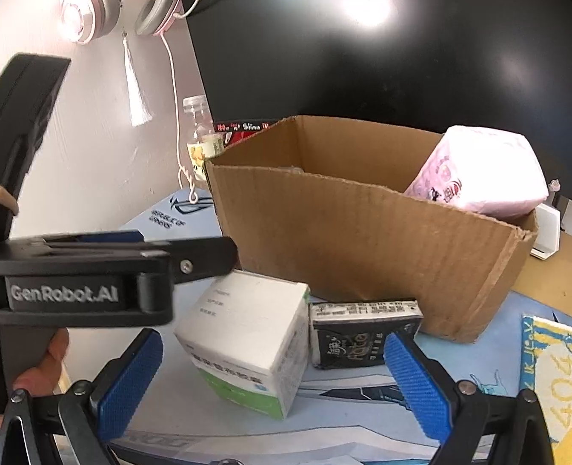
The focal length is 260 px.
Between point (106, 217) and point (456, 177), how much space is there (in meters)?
0.440

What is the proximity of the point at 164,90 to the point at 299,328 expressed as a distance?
1.402 feet

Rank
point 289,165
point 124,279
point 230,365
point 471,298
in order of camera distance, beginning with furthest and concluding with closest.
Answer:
point 289,165 > point 471,298 > point 230,365 > point 124,279

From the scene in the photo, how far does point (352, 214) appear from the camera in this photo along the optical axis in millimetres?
138

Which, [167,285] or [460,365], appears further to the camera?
[460,365]

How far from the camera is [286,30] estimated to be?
0.219 meters

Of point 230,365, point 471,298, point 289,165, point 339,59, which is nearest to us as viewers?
point 230,365

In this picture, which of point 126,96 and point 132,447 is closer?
point 132,447

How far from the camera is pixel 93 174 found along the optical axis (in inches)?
12.28

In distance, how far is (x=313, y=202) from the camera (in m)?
0.147

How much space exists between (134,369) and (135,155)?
0.391 metres

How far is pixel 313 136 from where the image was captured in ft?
0.937

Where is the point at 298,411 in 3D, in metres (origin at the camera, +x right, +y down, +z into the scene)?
(0.009, 0.107, 0.132)

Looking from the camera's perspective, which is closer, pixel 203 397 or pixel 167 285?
pixel 167 285

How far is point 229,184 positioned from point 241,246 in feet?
0.196

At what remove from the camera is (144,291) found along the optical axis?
2.33 inches

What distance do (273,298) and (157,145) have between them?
39.3 centimetres

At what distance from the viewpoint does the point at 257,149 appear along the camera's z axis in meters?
0.246

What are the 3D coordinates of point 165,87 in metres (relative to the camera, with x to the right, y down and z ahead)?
(-0.195, -0.247, 0.355)

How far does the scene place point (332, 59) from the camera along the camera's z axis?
22.4 centimetres

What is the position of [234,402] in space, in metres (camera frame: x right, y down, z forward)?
(-0.032, 0.107, 0.138)

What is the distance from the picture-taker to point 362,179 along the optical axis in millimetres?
288
